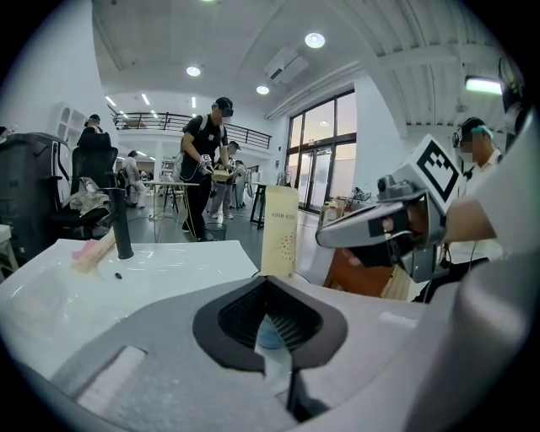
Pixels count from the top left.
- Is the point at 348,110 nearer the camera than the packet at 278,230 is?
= Nope
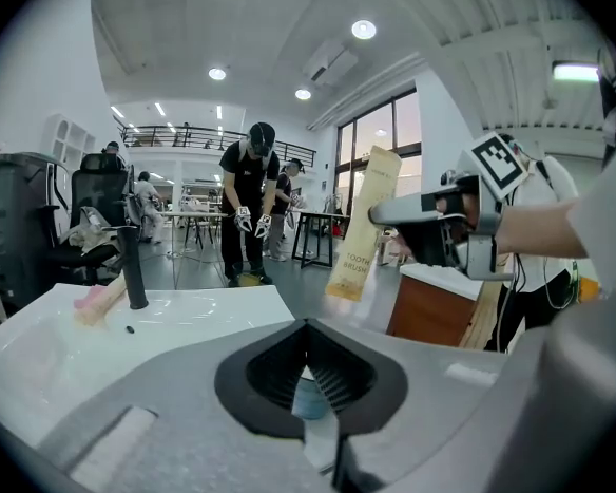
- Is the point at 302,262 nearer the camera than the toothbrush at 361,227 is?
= Nope
